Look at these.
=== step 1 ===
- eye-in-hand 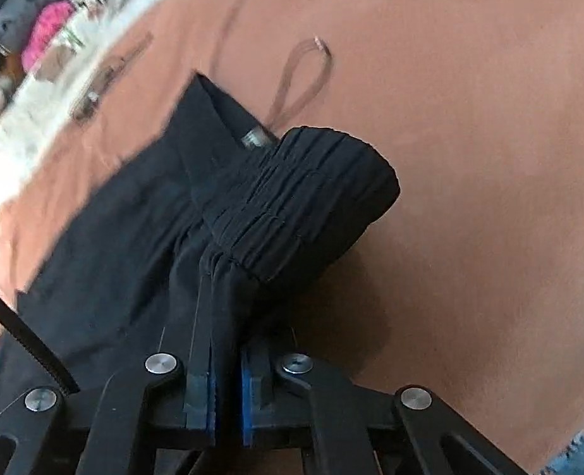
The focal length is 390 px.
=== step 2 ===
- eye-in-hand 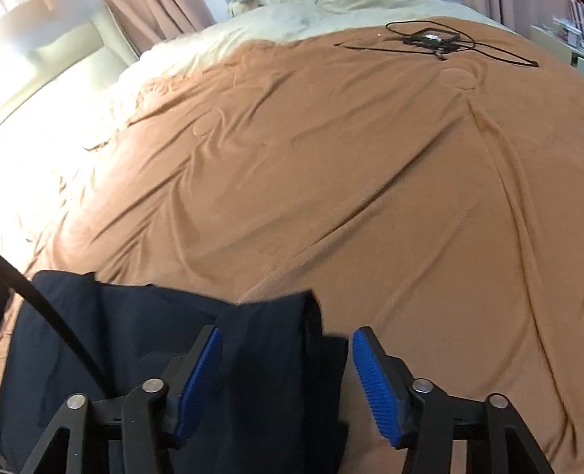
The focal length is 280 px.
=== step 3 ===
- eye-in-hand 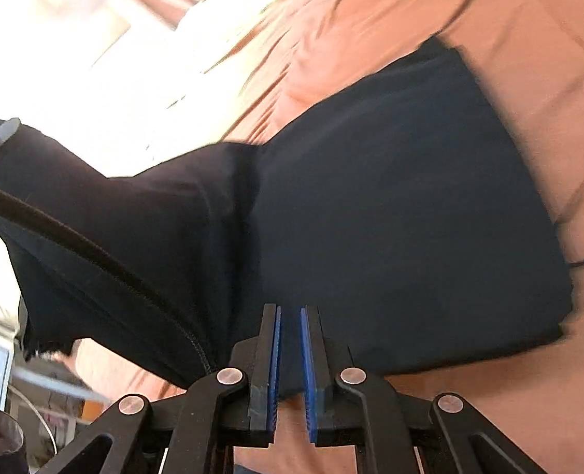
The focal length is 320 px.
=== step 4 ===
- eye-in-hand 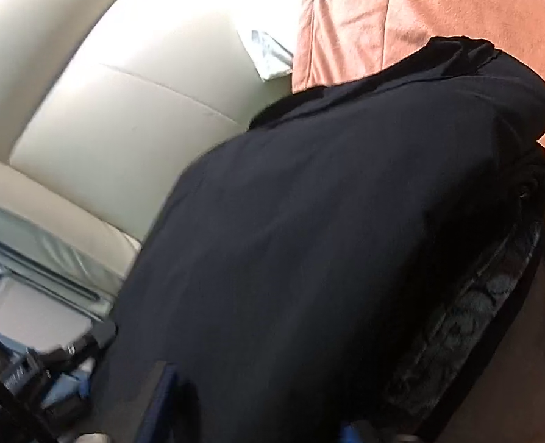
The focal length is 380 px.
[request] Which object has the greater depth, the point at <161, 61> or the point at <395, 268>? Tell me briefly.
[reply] The point at <161, 61>.
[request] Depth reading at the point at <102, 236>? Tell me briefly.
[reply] Looks like 521 millimetres.
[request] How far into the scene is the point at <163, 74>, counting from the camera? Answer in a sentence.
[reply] Its depth is about 556 millimetres.
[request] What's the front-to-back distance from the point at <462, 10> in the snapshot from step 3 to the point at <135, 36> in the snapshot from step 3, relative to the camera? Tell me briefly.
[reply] By about 994 millimetres.
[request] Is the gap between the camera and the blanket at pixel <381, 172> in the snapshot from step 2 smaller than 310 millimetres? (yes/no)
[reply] Yes
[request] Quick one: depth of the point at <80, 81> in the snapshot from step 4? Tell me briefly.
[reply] Roughly 523 millimetres.
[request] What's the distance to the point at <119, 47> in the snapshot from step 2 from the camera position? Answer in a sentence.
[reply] The depth is 1045 millimetres.
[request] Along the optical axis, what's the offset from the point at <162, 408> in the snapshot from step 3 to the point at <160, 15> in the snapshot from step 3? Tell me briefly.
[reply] Estimated 1298 millimetres.
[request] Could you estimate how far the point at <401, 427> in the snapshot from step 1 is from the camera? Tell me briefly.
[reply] 71 millimetres.
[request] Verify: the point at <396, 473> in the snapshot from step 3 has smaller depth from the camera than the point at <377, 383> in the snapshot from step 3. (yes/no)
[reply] Yes
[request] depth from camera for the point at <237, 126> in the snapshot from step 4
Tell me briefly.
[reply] 584 millimetres.
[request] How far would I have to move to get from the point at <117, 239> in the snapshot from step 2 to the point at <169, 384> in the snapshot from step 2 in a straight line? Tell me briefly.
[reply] Roughly 319 millimetres.
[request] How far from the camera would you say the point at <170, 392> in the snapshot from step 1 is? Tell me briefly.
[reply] Somewhere near 77 millimetres.
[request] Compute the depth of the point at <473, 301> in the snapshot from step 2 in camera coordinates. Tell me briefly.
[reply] Somewhere near 153 millimetres.
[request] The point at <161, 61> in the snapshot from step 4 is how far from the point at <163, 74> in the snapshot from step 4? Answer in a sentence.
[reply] It's about 26 millimetres.
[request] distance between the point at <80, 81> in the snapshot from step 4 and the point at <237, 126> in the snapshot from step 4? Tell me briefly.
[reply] Looks like 264 millimetres.
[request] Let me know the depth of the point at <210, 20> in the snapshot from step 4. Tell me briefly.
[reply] 584 millimetres.
